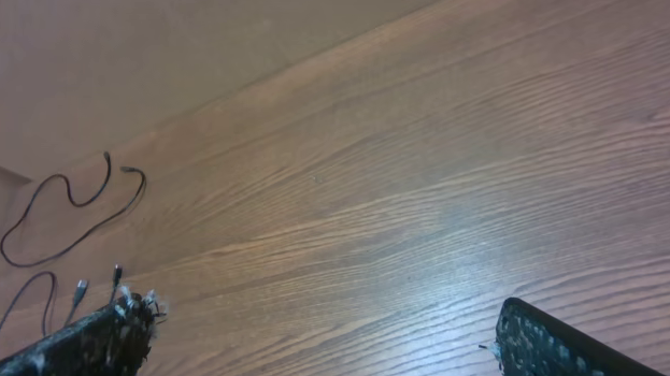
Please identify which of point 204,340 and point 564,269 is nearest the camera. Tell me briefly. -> Between point 204,340 and point 564,269, the one more in the foreground is point 564,269.
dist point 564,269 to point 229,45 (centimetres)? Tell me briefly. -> As the crow flies, point 564,269 to point 229,45 is 67.2 cm.
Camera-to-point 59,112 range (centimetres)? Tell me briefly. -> The depth of point 59,112 is 77.2 cm.
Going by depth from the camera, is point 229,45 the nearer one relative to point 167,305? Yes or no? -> no
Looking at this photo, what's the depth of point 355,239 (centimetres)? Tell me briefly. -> Seen from the camera, point 355,239 lies at a depth of 51.4 cm.
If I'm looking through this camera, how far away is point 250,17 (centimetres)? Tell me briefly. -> Seen from the camera, point 250,17 lies at a depth of 65.1 cm.
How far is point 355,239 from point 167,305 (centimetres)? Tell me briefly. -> From point 355,239 to point 167,305 it is 34.8 cm.
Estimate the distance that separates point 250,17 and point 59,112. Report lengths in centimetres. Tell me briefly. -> Measured point to point, point 250,17 and point 59,112 are 50.2 cm apart.
